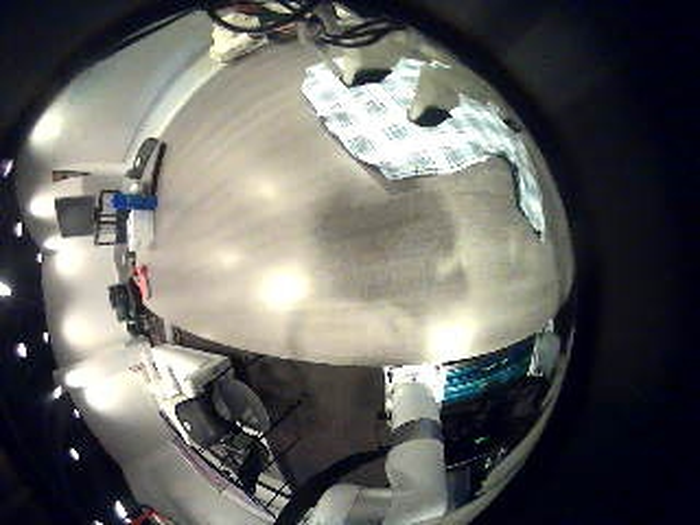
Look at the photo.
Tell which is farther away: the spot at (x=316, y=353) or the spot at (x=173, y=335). the spot at (x=173, y=335)
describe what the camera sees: A fisheye view of a brownish work surface with a piece of light checked cloth on it, assorted items along the left side, part of a pale robot arm at the bottom, and dark surroundings.
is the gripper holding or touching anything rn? can't tell for sure; its tips are right over the checked cloth
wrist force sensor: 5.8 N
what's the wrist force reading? 5.8 N
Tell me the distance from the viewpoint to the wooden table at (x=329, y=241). 0.243 m
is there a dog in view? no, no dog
